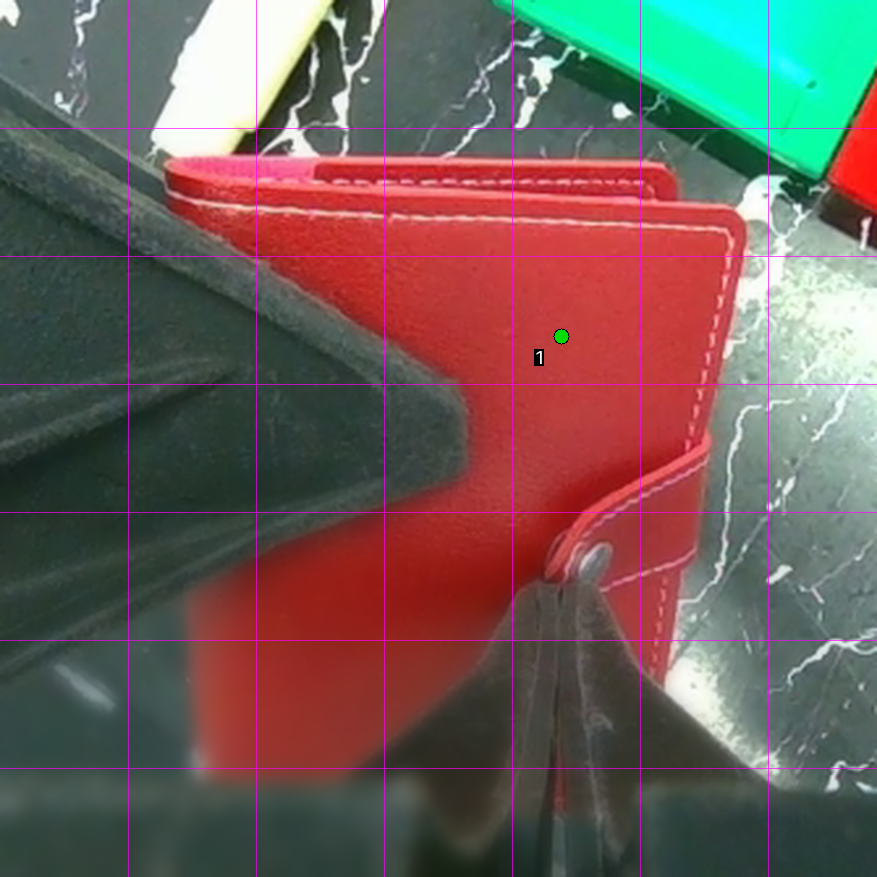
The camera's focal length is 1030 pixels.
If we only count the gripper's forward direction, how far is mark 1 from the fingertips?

0.9 inches.

